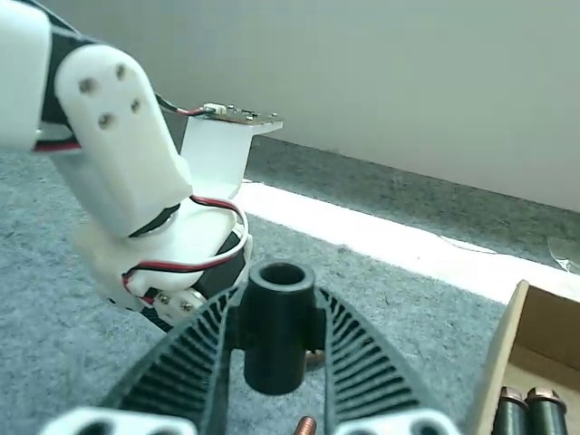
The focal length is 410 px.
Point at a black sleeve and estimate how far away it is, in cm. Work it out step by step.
Position in the image: (274, 322)
Endpoints: (280, 261), (280, 394)
Size in pixels = 394 − 261 = 133 px
Real size ≈ 4.0 cm
Distance = focal length × real size ÷ size in pixels = 410 × 4.0 ÷ 133 = 12.3 cm
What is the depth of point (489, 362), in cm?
23.2
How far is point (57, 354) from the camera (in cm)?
24.9
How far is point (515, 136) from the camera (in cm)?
41.2
